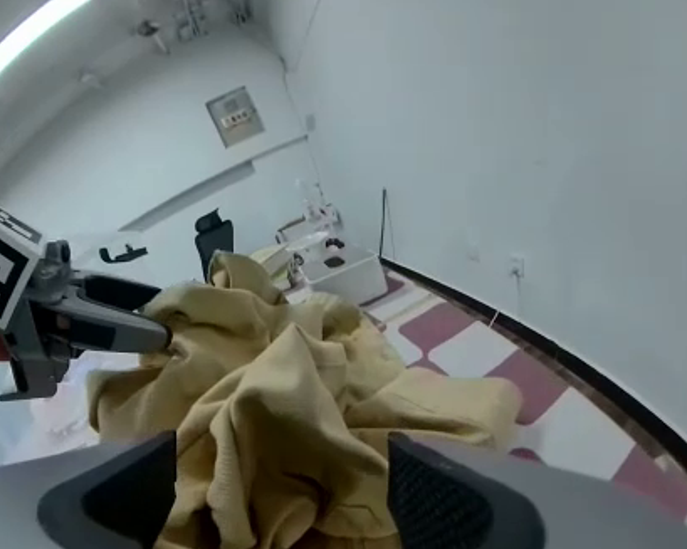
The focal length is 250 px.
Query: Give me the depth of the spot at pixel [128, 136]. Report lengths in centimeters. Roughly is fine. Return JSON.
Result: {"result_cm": 198}
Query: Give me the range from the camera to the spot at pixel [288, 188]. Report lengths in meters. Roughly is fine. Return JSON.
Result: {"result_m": 2.79}
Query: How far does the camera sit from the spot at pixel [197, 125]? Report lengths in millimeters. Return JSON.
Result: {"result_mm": 2248}
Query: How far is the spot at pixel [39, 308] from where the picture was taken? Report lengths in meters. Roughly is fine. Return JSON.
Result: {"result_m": 0.10}
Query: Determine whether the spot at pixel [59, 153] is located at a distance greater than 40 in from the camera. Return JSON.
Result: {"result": true}
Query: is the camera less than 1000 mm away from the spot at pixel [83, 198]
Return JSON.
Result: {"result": false}
